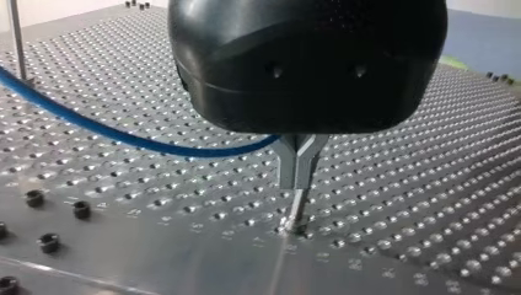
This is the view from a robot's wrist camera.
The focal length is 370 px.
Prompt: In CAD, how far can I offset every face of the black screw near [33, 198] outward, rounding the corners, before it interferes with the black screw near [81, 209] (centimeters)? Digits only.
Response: 2.1

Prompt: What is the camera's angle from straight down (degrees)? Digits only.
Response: 62

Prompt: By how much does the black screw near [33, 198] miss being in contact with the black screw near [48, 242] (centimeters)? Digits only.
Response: 3.0

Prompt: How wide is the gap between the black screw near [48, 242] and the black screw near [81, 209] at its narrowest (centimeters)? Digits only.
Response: 1.9

